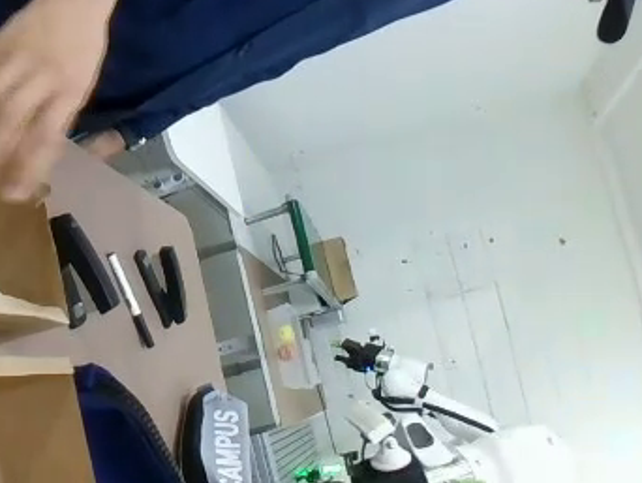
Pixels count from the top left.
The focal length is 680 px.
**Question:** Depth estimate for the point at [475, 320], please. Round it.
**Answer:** The camera sees the point at [475, 320] at a depth of 366 centimeters.

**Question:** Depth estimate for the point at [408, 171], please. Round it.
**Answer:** The camera sees the point at [408, 171] at a depth of 394 centimeters.

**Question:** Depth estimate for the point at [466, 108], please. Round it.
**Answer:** The camera sees the point at [466, 108] at a depth of 384 centimeters.

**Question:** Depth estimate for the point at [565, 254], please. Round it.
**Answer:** The camera sees the point at [565, 254] at a depth of 366 centimeters.

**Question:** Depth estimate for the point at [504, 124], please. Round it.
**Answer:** The camera sees the point at [504, 124] at a depth of 390 centimeters.

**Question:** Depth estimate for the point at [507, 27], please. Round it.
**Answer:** The camera sees the point at [507, 27] at a depth of 326 centimeters.

